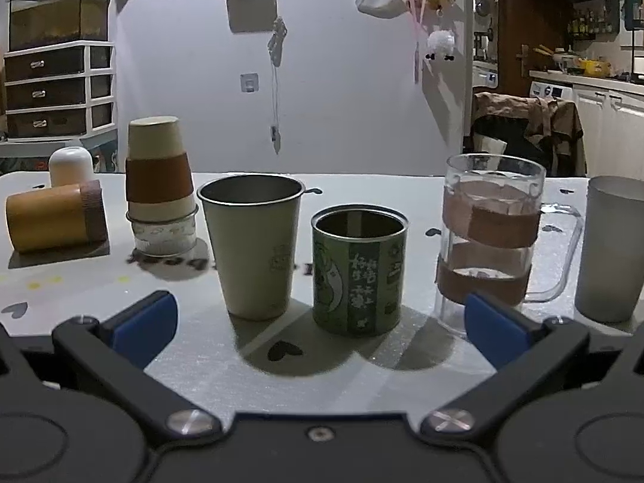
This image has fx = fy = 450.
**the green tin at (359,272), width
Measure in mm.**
66mm

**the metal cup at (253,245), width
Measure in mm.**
65mm

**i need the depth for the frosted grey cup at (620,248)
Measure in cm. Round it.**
29cm

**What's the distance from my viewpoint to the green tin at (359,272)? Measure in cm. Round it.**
30cm

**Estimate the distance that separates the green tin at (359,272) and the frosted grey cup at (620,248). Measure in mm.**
207mm

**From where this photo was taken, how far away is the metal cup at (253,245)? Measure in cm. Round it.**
32cm

